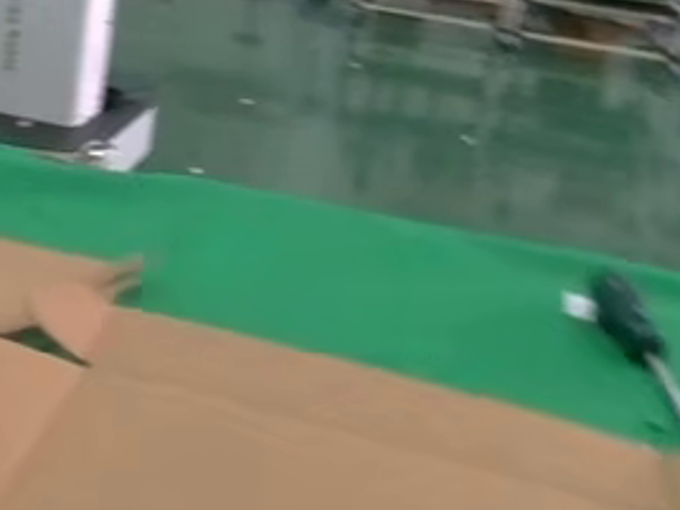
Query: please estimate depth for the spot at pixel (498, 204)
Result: 3.522 m.
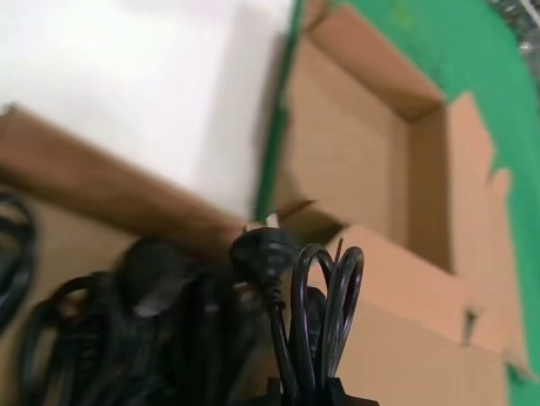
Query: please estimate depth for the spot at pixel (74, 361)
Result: 0.236 m.
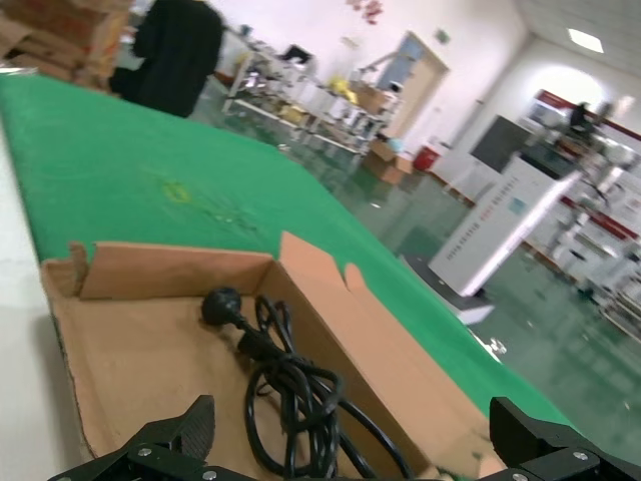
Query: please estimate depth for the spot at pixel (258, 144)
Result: 0.894 m.
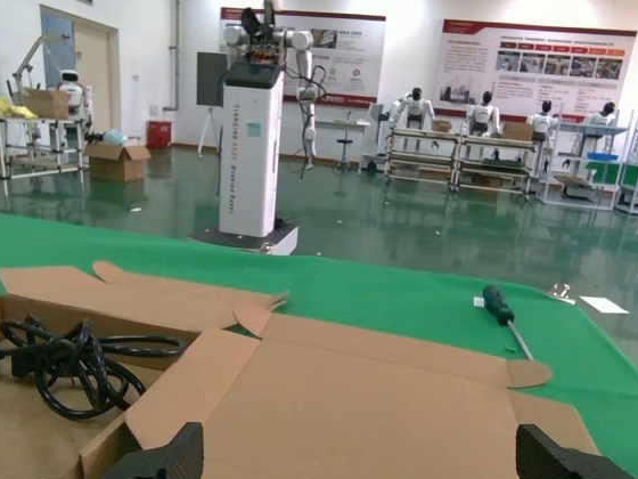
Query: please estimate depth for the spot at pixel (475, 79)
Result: 6.210 m.
